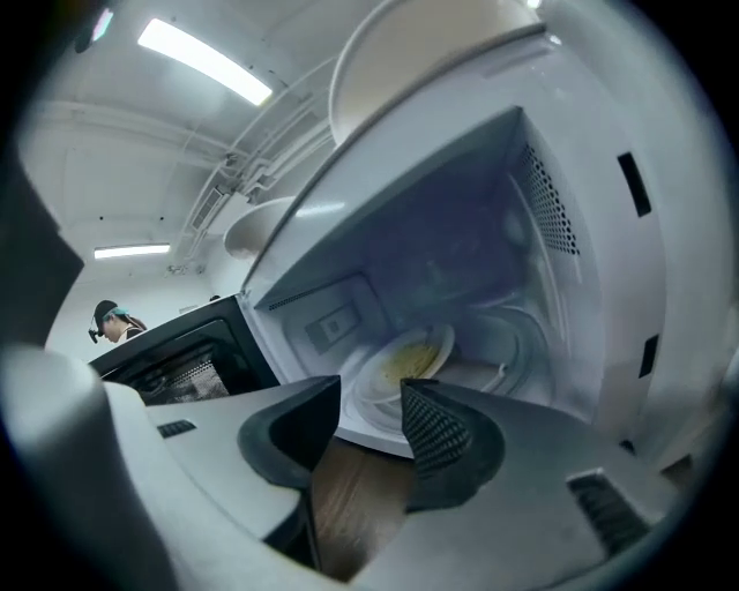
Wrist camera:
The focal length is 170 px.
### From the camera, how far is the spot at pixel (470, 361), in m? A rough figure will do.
around 0.17 m

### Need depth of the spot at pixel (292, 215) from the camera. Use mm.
around 101 mm

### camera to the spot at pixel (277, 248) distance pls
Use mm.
around 122 mm

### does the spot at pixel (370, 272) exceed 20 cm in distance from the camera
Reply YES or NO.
YES

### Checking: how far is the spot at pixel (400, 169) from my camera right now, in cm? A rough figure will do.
around 6 cm

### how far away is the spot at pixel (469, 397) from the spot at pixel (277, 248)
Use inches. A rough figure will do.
around 6 in

